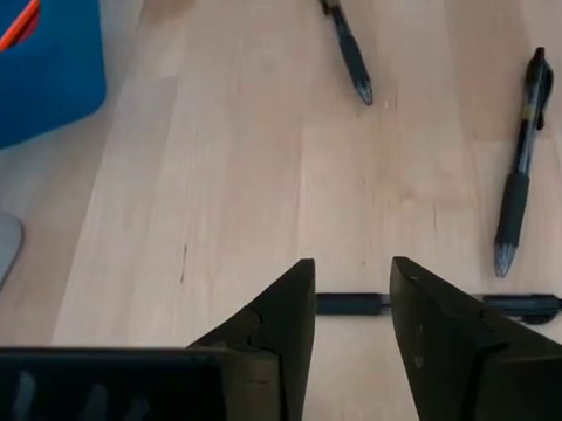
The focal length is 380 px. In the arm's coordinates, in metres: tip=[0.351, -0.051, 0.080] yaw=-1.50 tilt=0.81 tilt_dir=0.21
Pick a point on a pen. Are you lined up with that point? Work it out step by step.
Pen: at (513, 304)
Going straight down, the gripper lands at: (361, 329)
Offset right in the picture ≈ 0.072 m
Offset up in the picture ≈ 0.008 m
Picture right, in the arm's axes = (cos(yaw), sin(yaw)) = (cos(-1.50), sin(-1.50)) = (0.071, -0.997)
Picture up, in the arm's axes = (-sin(yaw), cos(yaw)) = (0.997, 0.071)
Move = offset right × picture right + offset up × picture up = 0.072 × (0.071, -0.997) + 0.008 × (0.997, 0.071) = (0.013, -0.071) m
Target = tip + move = (0.351, -0.051) + (0.013, -0.071) = (0.364, -0.122) m
Length of the move = √(0.013² + (-0.071)²) = 0.072 m
Lined up (within 0.02 m)? 0.072 ≥ 0.02, so no
